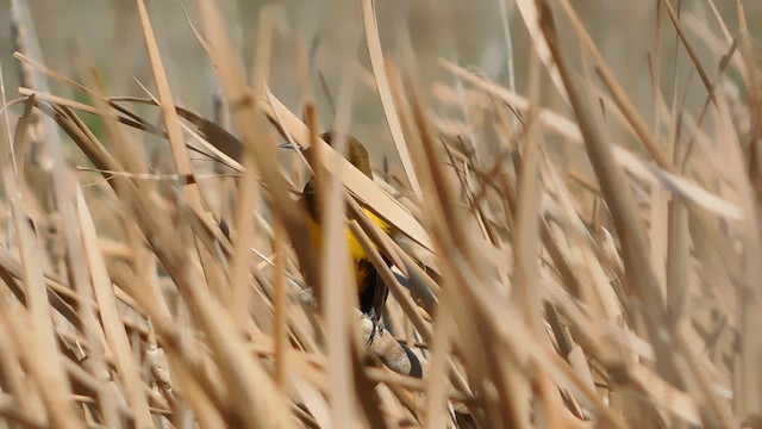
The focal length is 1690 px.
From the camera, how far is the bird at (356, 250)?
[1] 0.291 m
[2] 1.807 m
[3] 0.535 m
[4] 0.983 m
4
